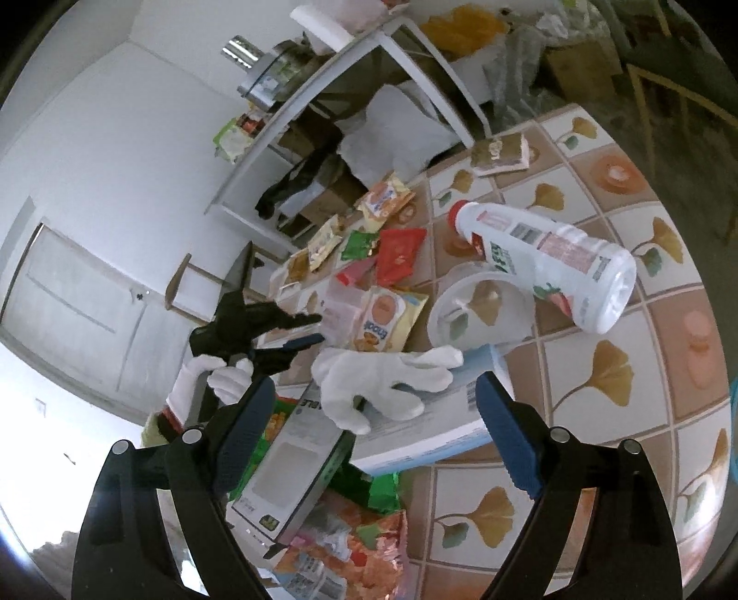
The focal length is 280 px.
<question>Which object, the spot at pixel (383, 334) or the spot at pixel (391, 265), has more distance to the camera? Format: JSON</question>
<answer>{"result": "spot at pixel (391, 265)"}</answer>
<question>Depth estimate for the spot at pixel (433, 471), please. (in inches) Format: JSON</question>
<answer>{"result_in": 8.2}</answer>
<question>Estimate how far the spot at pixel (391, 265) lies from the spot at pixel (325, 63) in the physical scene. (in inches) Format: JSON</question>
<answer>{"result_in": 24.2}</answer>
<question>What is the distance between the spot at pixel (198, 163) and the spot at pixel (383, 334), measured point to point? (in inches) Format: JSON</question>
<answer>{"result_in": 86.3}</answer>
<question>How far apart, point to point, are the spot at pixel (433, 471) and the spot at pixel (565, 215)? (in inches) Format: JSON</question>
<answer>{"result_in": 10.6}</answer>
